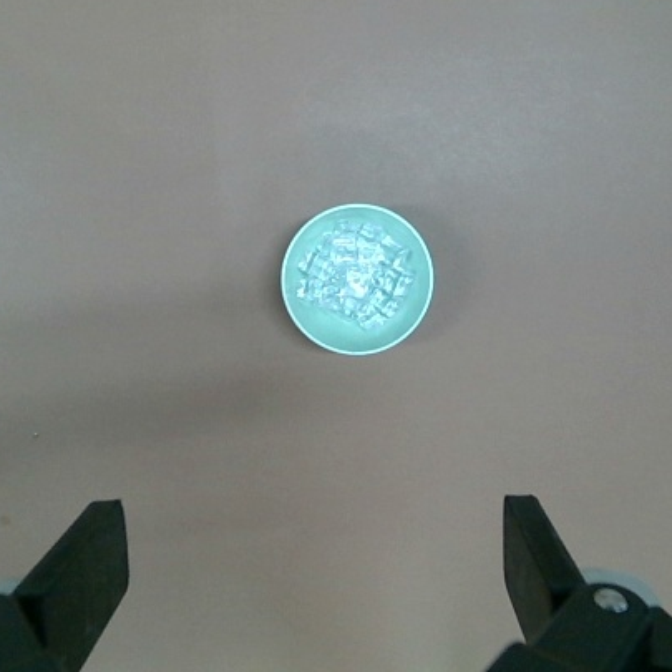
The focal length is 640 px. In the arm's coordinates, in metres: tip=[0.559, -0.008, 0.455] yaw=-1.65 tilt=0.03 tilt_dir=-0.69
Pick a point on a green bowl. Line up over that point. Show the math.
Green bowl: at (329, 331)
Spot straight below the gripper: (334, 296)
Gap right in the picture ≈ -0.005 m
Gap up in the picture ≈ -0.031 m
Picture right, in the arm's axes = (cos(yaw), sin(yaw)) = (cos(-1.65), sin(-1.65)) = (-0.079, -0.997)
Picture up, in the arm's axes = (-sin(yaw), cos(yaw)) = (0.997, -0.079)
Move = gap right * picture right + gap up * picture up = -0.005 * (-0.079, -0.997) + (-0.031) * (0.997, -0.079) = (-0.031, 0.007) m
Target = tip + move = (0.559, -0.008) + (-0.031, 0.007) = (0.528, -0.001) m
Distance to move = sqrt((-0.031)^2 + 0.007^2) = 0.032 m
Lined up before moving (within 0.02 m)? 0.032 >= 0.02, so no
